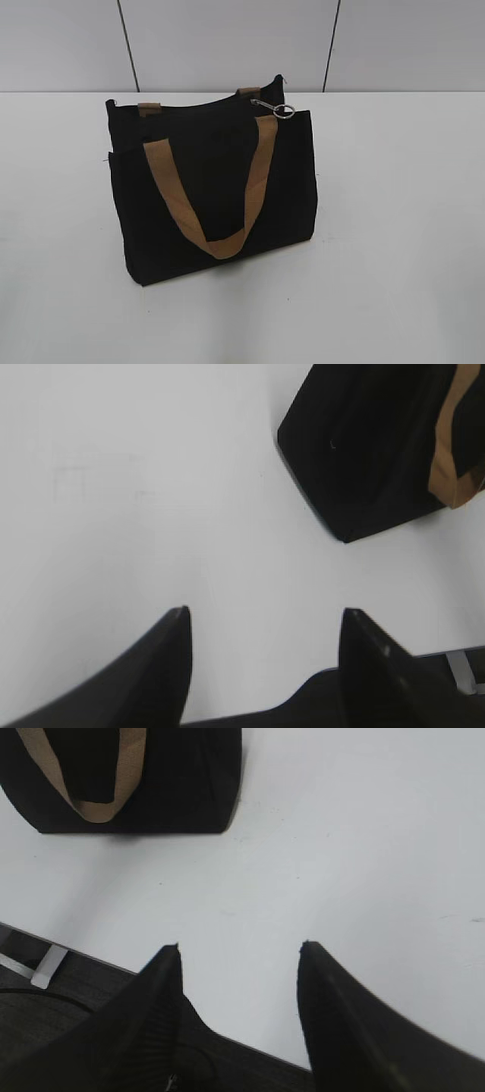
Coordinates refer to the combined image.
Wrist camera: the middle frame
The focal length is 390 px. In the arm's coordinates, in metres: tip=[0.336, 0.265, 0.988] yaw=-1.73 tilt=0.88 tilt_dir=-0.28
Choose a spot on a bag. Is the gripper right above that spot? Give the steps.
Bag: at (362, 447)
Spot straight below the gripper: (221, 710)
Offset right in the image: about 0.102 m
Offset up in the image: about 0.198 m
Image right, in the arm's axes = (cos(yaw), sin(yaw)) = (cos(-1.73), sin(-1.73)) = (-0.159, -0.987)
Image up, in the arm's axes = (-sin(yaw), cos(yaw)) = (0.987, -0.159)
Move = offset right * image right + offset up * image up = 0.102 * (-0.159, -0.987) + 0.198 * (0.987, -0.159) = (0.179, -0.132) m
Target = tip + move = (0.336, 0.265) + (0.179, -0.132) = (0.515, 0.133) m
Distance to move = sqrt(0.179^2 + (-0.132)^2) = 0.222 m
Lined up (within 0.02 m)? 0.222 >= 0.02, so no
